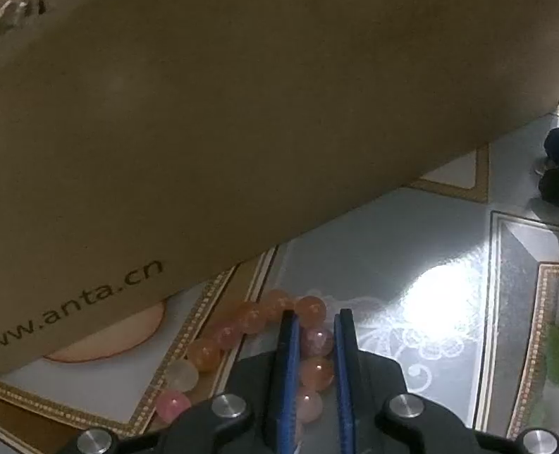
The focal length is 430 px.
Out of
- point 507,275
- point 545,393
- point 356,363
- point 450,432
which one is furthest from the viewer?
point 507,275

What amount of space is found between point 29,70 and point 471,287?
0.454 ft

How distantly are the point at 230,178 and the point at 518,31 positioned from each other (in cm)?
10.5

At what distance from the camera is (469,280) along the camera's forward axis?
5.39 inches

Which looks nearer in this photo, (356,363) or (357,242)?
(356,363)

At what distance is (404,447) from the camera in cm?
6.9

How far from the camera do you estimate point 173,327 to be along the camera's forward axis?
134 millimetres

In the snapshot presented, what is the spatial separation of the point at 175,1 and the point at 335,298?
0.329 ft

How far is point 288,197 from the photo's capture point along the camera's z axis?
0.427 ft

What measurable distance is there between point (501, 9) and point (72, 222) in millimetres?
131

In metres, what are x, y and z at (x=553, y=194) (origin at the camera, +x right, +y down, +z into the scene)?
(0.108, -0.013, 0.147)

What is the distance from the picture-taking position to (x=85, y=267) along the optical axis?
0.355 ft

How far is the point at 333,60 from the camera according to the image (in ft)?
0.31

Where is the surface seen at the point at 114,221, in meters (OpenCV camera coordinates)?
(-0.040, -0.001, 0.101)

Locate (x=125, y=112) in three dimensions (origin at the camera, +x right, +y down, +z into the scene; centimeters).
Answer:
(-3.0, -2.2, 7.9)

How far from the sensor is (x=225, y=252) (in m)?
0.14

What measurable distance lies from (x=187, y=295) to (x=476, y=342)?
0.10 metres

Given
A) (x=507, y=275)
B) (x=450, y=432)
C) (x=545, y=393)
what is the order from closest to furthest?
(x=450, y=432) < (x=545, y=393) < (x=507, y=275)

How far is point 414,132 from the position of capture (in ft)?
0.44

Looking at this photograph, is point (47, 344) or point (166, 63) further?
point (47, 344)

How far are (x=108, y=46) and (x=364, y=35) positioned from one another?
0.06 meters

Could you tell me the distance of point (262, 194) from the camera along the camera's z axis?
0.402ft

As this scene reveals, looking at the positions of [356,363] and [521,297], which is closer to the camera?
[356,363]
